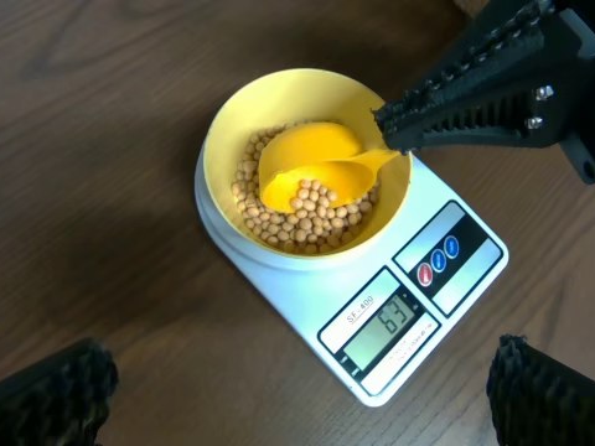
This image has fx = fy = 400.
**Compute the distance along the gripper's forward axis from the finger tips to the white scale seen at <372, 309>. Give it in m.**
Approx. 0.147 m

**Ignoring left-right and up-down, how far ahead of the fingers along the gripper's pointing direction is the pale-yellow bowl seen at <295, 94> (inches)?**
Approx. 8.1 in

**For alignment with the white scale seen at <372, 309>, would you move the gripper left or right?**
Right

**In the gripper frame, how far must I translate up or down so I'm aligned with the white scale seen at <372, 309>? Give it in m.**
Down by 0.097 m

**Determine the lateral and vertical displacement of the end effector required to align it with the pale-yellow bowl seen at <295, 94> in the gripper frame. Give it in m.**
Left by 0.007 m, up by 0.032 m

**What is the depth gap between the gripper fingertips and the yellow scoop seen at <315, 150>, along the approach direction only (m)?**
Approx. 0.126 m

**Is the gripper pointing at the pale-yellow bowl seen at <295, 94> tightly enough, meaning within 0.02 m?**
No

